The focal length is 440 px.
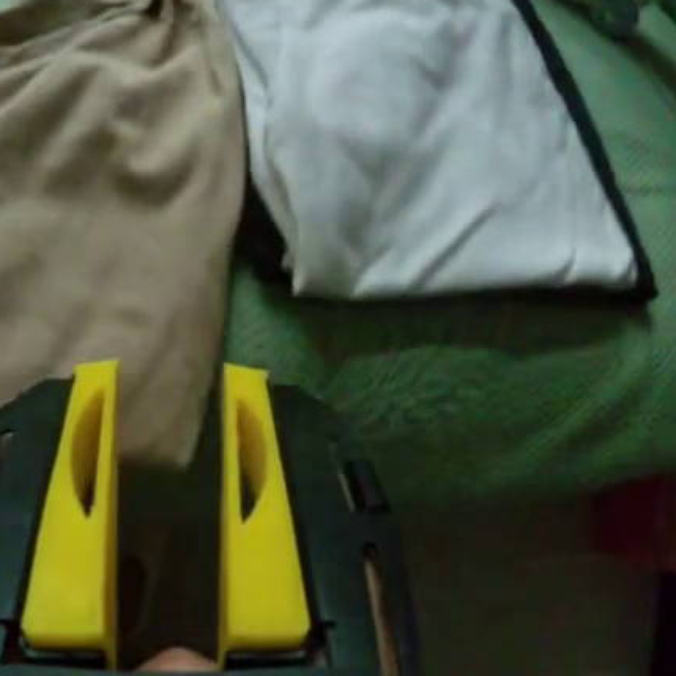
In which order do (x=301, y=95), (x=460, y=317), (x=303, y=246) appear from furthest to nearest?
1. (x=460, y=317)
2. (x=301, y=95)
3. (x=303, y=246)

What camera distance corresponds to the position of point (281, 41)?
0.878 ft

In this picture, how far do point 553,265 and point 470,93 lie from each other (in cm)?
13.6

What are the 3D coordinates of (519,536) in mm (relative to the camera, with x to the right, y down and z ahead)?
(391, 375, 837)

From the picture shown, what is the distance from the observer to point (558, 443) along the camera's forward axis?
307mm

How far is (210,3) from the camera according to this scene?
0.952 ft

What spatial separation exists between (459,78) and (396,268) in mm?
177

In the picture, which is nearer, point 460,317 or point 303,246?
point 303,246

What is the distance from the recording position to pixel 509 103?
317 millimetres

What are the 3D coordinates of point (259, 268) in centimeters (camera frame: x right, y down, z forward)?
(-4.3, -3.9, 24.6)

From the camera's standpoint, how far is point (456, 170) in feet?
0.91

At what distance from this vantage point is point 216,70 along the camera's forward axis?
0.836 ft

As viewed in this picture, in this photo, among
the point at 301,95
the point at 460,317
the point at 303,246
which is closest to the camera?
the point at 303,246

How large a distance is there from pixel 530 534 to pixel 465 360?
76.0 cm

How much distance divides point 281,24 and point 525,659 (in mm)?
1097

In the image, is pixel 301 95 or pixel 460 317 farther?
pixel 460 317

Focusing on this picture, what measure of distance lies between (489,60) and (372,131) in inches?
6.50

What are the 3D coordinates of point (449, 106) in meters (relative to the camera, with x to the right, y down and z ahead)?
(0.086, -0.157, 0.294)

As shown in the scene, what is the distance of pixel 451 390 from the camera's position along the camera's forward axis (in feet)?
0.88

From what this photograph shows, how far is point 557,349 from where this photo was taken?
29.9 centimetres

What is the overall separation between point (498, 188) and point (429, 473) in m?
0.18

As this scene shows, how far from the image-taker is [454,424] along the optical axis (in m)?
0.27
